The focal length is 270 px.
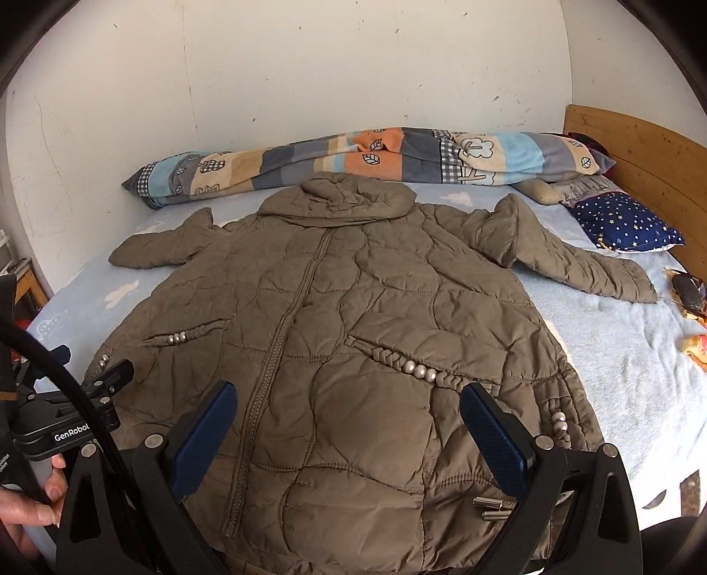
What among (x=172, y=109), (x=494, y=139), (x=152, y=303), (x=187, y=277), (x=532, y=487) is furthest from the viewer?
(x=172, y=109)

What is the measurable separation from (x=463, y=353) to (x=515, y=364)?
48 millimetres

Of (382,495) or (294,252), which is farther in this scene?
(294,252)

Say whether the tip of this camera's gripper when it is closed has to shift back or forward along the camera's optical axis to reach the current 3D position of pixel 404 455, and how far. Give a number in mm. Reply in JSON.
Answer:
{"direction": "forward", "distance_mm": 28}

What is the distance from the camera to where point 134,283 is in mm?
436

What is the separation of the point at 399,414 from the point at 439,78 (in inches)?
51.42

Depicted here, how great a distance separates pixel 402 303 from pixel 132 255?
2.129 feet

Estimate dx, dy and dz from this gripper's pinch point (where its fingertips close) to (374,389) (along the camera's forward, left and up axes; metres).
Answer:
(0.066, -0.017, -0.027)

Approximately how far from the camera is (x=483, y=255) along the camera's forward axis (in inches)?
13.51

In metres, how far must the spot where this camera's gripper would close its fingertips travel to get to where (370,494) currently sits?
0.084

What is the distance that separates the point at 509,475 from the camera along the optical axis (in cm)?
6.0

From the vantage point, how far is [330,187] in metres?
0.499

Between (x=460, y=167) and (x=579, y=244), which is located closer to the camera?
(x=579, y=244)

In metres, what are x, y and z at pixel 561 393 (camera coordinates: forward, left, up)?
(0.159, -0.170, -0.072)

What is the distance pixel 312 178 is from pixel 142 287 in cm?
41.9

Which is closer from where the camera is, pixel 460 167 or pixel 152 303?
pixel 152 303

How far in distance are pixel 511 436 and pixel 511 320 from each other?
195mm

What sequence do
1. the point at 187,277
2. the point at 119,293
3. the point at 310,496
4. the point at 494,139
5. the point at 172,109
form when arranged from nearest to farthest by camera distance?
the point at 310,496, the point at 187,277, the point at 119,293, the point at 494,139, the point at 172,109

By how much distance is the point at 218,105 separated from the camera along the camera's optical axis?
998 millimetres

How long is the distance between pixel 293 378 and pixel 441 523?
0.158 metres

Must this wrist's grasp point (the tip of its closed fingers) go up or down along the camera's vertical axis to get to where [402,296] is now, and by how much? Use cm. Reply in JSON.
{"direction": "up", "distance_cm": 4.5}

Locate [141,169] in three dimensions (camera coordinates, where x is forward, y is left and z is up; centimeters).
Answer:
(75.2, 84.5, 54.5)

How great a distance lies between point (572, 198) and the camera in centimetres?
57.4

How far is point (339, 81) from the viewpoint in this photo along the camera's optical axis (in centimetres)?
90.9

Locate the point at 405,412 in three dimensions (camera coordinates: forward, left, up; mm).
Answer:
(178, -40, -77)

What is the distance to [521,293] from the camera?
0.265 metres

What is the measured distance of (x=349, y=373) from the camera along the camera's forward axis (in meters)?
0.209
